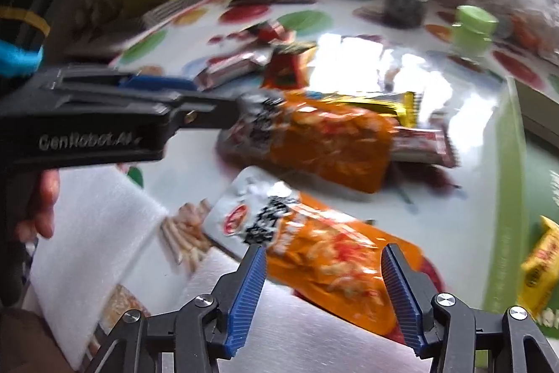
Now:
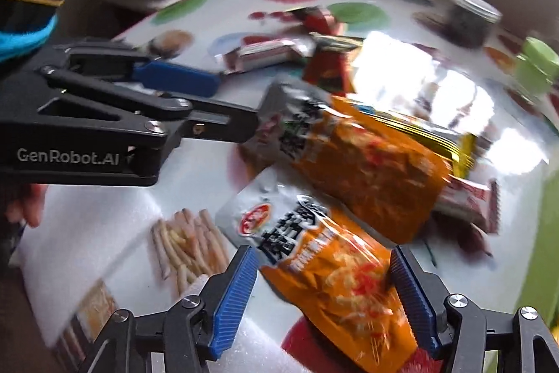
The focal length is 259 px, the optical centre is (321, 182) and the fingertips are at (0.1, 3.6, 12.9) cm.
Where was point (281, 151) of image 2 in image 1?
[252, 146]
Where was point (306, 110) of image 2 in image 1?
[266, 108]
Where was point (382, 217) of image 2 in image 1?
[348, 174]
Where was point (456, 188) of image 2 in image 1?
[407, 136]
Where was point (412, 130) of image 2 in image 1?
[355, 101]
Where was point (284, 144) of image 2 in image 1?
[253, 140]
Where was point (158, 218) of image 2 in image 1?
[165, 216]
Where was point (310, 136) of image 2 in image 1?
[273, 126]
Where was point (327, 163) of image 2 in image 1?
[291, 145]
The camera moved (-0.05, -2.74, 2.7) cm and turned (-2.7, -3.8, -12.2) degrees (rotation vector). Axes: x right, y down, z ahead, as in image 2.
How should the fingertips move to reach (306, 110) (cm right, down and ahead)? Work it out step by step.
In image 1: (266, 108)
Lens distortion: too large to triangulate
Estimated depth ≈ 14.4 cm
Right of the camera = (x - centre x) · depth / focal length = (306 - 321) · 14.4 / 259 = -0.8 cm
Down from the camera = (y - centre y) · depth / focal length = (110 - 182) · 14.4 / 259 = -4.0 cm
From the fingertips = (right, down, depth) - fingertips = (-0.8, -4.0, 14.4) - (0.1, 3.6, 12.9) = (-0.9, -7.6, 1.5) cm
Between the fingers? no
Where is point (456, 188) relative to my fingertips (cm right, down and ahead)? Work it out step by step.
In image 1: (407, 136)
Lens distortion: significant, but it mostly cancels in the depth
With the camera's turn undone = (407, 136) rotated by (2.7, 3.8, 12.2) degrees = (437, 144)
Shift in y = 144 - 188 = -44 px
Pixels from centre = 144 - 182 = -38 px
Depth = (focal length · move down - pixels from centre · move ahead) / shift = (259 · (-2.74) - (-38) · 2.7) / (-44) = (-709.66 - (-102.6)) / (-44) = -607.06 / (-44) = 13.8 cm
Right of the camera ≈ 8.0 cm
Down from the camera ≈ 0.3 cm
From the fingertips = (right, down, depth) - fingertips = (8.0, 0.3, 13.8) - (0.1, 3.6, 12.9) = (7.9, -3.3, 0.9) cm
Between the fingers? no
